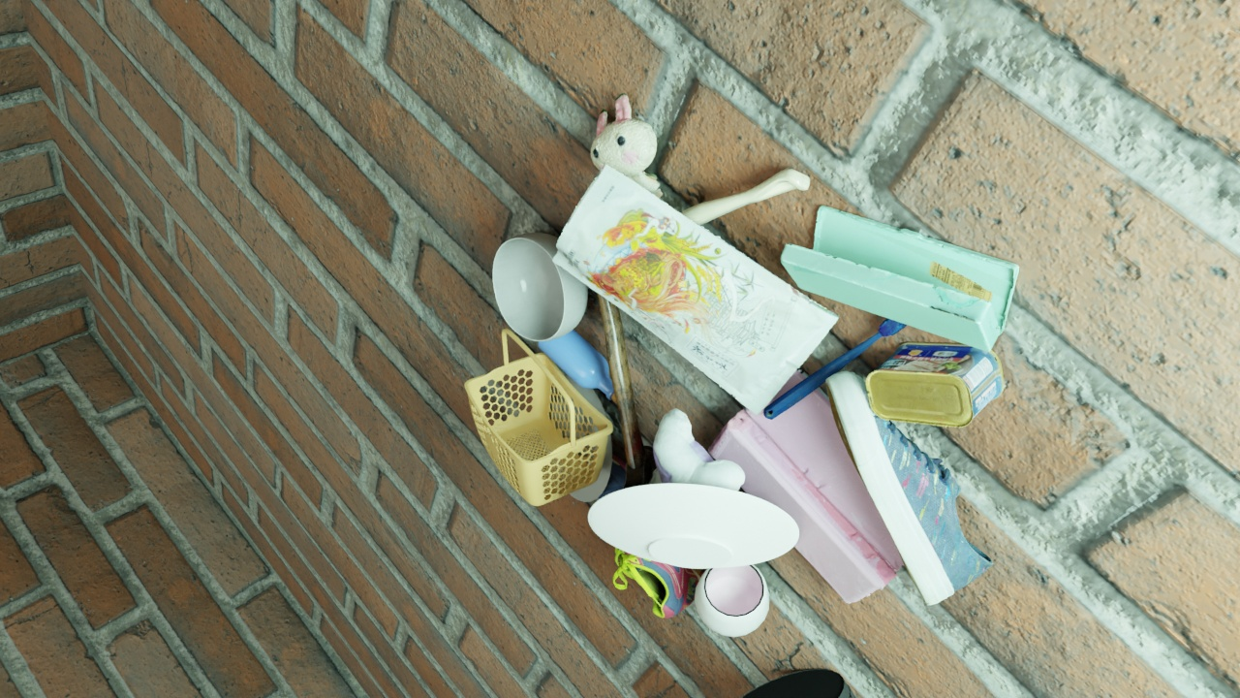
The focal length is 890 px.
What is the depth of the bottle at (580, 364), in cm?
112.7
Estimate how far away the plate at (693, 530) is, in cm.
96.3
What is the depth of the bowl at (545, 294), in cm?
109.2
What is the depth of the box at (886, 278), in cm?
76.7
